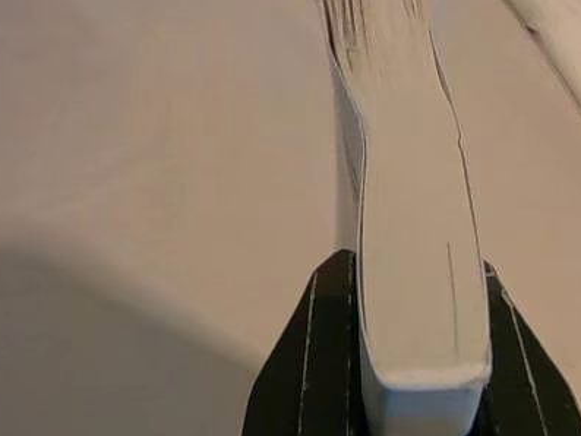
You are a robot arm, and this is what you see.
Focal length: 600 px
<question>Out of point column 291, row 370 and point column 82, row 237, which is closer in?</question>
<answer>point column 291, row 370</answer>
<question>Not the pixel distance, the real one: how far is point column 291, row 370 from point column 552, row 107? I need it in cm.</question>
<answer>80.3</answer>
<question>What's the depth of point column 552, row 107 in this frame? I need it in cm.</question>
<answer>77.8</answer>
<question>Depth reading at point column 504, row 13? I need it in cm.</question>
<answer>87.6</answer>
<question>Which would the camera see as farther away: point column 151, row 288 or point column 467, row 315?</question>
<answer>point column 151, row 288</answer>
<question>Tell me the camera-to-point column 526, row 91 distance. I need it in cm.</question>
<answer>77.7</answer>
